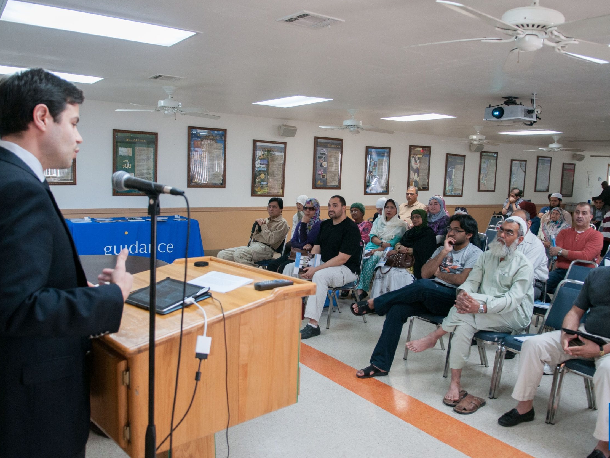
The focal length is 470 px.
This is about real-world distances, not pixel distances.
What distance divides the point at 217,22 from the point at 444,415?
324 cm

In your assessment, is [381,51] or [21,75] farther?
[381,51]

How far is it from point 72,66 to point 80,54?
68 centimetres

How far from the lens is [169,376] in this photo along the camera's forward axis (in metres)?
1.47

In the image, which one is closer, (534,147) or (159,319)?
(159,319)

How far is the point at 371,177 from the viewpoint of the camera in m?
11.1

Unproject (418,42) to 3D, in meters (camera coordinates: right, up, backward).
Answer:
(0.95, 1.57, -3.91)

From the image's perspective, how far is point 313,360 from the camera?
3846mm

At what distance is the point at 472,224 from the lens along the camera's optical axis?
4.05 metres

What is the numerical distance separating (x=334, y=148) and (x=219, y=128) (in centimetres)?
277

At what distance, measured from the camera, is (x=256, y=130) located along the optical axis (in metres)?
9.39

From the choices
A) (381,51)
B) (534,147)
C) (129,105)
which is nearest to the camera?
(381,51)

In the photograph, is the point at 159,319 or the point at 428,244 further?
the point at 428,244

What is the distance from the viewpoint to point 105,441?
2.58 metres

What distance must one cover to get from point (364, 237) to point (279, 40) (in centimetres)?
276

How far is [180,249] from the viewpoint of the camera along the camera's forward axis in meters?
7.47

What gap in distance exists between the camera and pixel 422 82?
18.1 feet

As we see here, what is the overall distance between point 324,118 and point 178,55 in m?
5.21

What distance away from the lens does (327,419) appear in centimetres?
288

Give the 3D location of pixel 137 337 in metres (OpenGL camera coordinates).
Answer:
(-0.50, -0.32, -1.40)

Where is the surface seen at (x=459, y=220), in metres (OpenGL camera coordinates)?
(1.34, 0.07, -4.03)

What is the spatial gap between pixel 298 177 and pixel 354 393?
7.14 meters

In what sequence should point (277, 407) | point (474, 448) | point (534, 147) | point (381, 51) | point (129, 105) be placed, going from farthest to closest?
point (534, 147)
point (129, 105)
point (381, 51)
point (474, 448)
point (277, 407)
